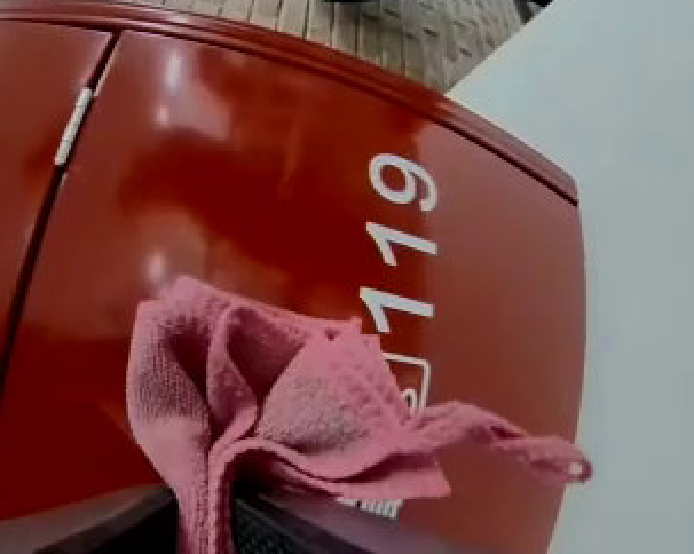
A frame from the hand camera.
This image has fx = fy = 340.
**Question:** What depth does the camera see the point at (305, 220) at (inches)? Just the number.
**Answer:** 5.4

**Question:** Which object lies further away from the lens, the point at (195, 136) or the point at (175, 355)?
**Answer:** point at (195, 136)

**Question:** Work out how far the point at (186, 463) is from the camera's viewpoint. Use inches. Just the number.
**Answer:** 3.4

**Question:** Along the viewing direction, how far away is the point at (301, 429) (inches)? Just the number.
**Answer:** 4.0

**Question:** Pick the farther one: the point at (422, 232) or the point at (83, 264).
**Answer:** point at (422, 232)

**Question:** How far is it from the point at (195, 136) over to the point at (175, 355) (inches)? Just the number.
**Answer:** 3.4

